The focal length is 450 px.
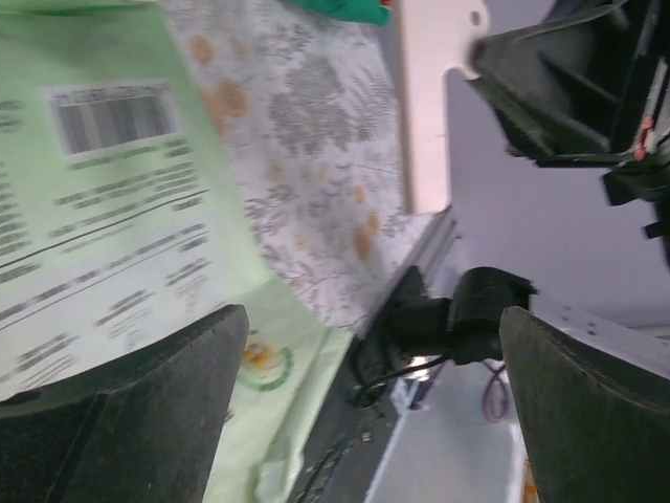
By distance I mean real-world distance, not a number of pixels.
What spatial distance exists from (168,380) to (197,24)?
0.321 m

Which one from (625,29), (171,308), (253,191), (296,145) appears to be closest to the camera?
(625,29)

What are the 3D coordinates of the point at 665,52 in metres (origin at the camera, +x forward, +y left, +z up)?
(0.203, -0.161, 0.097)

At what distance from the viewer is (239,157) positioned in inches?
14.08

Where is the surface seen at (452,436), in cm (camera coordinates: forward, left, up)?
(60.7, -16.4, -25.7)

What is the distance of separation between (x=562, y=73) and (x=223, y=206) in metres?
0.209

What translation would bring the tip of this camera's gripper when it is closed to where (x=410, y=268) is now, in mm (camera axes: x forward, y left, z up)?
(421, -85, -2)

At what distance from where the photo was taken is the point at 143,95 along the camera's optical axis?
0.246m

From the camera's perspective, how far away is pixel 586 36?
0.199m

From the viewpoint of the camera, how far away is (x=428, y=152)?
16.5cm

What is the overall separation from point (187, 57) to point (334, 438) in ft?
1.070

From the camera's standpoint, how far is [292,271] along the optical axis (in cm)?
38.8

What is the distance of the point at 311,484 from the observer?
360 millimetres

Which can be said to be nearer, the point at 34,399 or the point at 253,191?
the point at 34,399

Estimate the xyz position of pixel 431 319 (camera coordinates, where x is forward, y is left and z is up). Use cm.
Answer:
(46.4, -10.2, -7.1)

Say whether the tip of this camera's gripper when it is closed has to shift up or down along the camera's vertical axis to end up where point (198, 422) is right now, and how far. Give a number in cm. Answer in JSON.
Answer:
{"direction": "down", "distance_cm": 2.2}

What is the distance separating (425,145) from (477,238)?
635 mm

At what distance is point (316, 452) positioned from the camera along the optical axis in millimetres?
373

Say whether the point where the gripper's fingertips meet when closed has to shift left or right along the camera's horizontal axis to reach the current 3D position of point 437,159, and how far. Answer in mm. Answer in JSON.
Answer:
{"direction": "right", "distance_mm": 26}

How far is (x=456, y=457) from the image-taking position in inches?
23.78

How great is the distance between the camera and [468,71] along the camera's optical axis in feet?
0.566

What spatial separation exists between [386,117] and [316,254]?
268 mm

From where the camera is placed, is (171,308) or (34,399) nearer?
(34,399)

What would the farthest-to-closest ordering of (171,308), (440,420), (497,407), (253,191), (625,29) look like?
1. (497,407)
2. (440,420)
3. (253,191)
4. (171,308)
5. (625,29)

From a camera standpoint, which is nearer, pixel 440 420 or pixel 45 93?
pixel 45 93

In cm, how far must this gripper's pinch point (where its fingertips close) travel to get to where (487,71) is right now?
10.5

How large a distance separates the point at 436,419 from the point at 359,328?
205 mm
